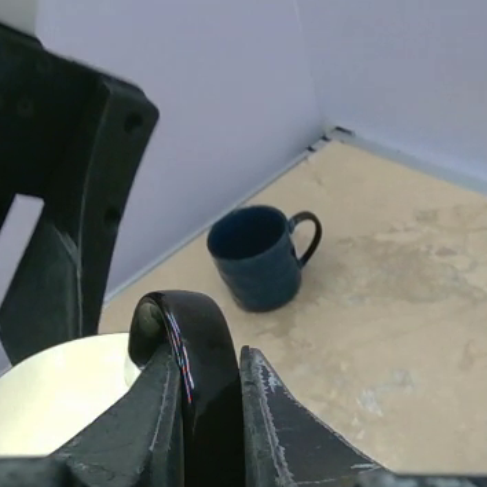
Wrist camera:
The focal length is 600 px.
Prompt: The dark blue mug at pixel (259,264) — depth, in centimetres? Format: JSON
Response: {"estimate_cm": 61.3}

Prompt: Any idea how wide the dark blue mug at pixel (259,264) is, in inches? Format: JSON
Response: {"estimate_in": 4.1}

